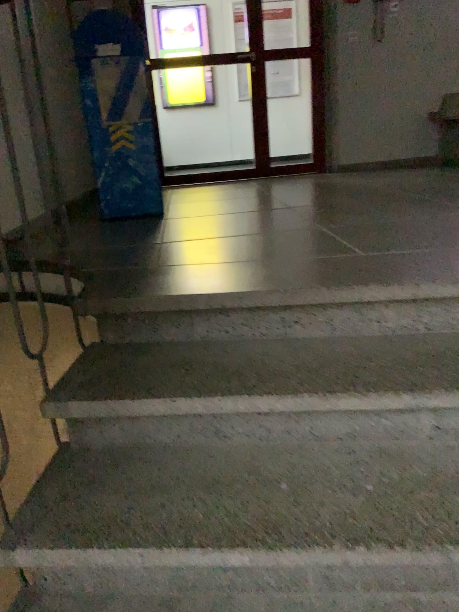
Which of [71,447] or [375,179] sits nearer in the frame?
[71,447]

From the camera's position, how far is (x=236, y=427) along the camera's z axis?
1305mm

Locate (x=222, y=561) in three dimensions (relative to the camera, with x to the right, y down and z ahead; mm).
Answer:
(-13, 541, 1047)

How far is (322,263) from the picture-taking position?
66.5 inches

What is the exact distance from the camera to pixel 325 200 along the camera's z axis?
9.92ft

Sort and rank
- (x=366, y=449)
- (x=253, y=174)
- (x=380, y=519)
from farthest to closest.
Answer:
(x=253, y=174) > (x=366, y=449) > (x=380, y=519)

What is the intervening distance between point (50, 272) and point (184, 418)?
3.38 ft

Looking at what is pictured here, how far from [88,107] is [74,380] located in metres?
1.94

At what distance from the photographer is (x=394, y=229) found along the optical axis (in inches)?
83.2

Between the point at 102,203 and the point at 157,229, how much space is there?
1.77ft

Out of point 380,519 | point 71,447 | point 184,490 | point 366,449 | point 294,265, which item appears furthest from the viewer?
point 294,265

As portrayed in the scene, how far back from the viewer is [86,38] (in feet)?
8.82

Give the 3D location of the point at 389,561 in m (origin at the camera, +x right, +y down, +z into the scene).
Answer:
(0.31, 0.50, 0.98)

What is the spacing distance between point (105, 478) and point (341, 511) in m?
0.56

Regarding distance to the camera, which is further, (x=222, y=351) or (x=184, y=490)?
(x=222, y=351)

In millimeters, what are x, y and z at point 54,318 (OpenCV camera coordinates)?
(-1007, 108, 2951)

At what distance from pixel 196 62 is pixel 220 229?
276cm

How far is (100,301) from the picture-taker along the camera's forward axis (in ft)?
5.10

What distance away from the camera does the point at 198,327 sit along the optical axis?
1.58 m

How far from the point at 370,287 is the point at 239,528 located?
0.75 meters

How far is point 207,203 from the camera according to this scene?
11.1 feet

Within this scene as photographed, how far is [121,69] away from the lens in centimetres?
273

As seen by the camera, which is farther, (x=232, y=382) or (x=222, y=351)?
(x=222, y=351)
